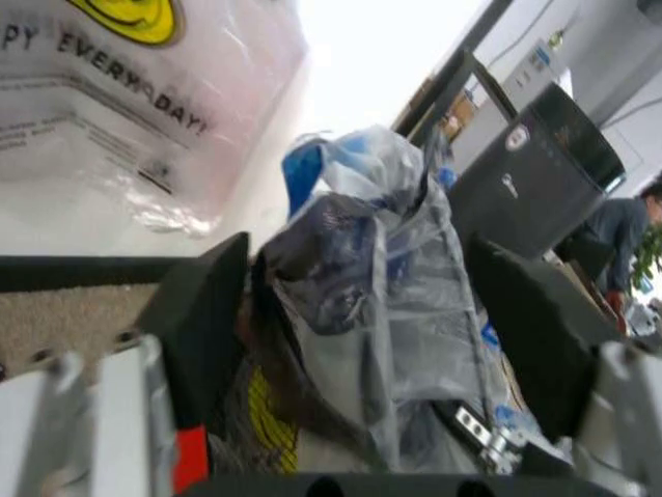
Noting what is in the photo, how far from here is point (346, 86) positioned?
1.761ft

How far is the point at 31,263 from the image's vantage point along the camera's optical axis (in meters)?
0.429

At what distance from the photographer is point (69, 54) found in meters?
0.288

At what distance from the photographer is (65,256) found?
45.7 cm

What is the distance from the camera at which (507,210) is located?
0.680 meters

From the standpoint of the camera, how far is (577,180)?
2.042ft

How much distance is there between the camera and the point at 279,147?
54.3 cm

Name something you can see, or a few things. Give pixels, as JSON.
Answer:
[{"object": "garbage bag", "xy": [352, 188]}]

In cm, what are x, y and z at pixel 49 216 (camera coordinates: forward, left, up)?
(40.4, 34.3, 2.9)

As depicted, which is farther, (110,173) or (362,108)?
(362,108)

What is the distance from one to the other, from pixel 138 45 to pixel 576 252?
9.286 feet

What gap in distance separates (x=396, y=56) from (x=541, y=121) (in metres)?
0.325

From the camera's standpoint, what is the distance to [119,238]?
0.487m

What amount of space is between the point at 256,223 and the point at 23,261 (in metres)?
0.336

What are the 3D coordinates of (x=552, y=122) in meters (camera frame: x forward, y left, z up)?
(0.646, -0.425, 0.181)

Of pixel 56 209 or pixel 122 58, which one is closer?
pixel 122 58

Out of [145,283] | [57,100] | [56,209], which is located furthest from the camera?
[145,283]

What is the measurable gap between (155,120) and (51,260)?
0.246 meters
